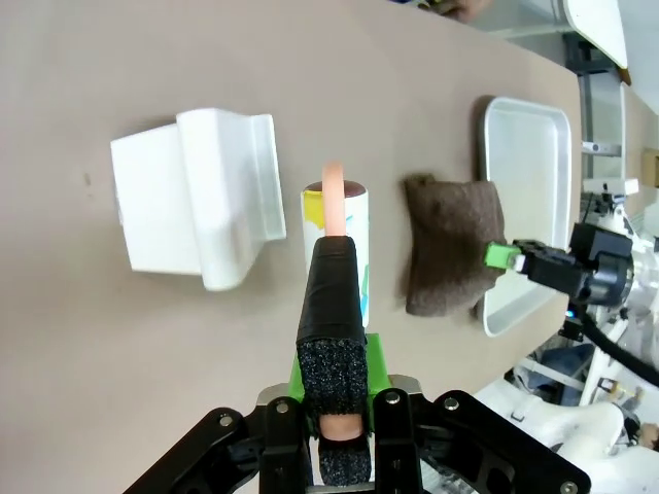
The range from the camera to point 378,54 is 13.8 inches.
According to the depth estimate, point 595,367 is 65.1 inches from the camera.
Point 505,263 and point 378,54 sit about 10.1 inches from each other.
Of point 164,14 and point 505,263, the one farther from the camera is point 505,263.
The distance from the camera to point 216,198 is 8.2 inches.
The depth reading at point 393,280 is 17.2 inches.
